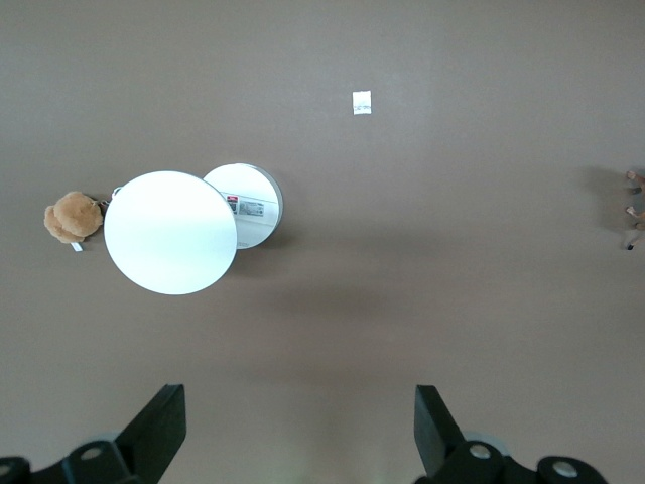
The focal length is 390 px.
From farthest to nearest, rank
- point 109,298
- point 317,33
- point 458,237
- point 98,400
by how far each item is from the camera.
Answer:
point 98,400
point 109,298
point 458,237
point 317,33

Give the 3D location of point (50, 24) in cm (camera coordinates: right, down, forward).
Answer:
(-37.0, -29.9, 52.3)

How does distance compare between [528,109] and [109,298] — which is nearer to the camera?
[528,109]

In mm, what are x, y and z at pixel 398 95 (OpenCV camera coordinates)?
(99, -204, 526)

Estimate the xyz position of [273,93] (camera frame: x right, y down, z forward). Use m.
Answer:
(-0.071, -0.209, 0.532)

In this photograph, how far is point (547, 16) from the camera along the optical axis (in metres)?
0.497

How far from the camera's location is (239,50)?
20.53 inches

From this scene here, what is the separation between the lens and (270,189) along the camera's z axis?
52.7 centimetres

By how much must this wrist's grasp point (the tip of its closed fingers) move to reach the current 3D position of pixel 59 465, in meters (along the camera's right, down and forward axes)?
(-0.061, -0.003, -0.060)

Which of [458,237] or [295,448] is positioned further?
[295,448]

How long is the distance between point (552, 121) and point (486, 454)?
548 mm

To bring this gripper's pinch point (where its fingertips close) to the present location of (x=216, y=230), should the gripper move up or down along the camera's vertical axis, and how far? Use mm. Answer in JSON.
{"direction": "up", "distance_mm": 77}

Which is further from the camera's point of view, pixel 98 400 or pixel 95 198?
pixel 98 400

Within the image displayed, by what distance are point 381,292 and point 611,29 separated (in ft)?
1.500

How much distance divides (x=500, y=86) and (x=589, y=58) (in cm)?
11.6

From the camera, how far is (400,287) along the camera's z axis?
589 mm

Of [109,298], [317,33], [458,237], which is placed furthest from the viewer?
[109,298]

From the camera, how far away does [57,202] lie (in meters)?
0.545

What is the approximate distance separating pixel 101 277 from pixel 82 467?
1.915 feet

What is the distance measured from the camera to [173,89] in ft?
1.757

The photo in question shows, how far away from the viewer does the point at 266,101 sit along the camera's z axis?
0.535 m

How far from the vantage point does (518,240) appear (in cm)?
56.5

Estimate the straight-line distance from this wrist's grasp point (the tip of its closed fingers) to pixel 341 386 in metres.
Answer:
0.496

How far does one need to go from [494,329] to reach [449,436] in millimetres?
537

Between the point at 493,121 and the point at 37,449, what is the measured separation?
919 mm

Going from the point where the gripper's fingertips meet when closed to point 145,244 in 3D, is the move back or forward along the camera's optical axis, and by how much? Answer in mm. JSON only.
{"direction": "forward", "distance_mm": 191}

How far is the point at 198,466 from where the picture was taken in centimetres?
68.0
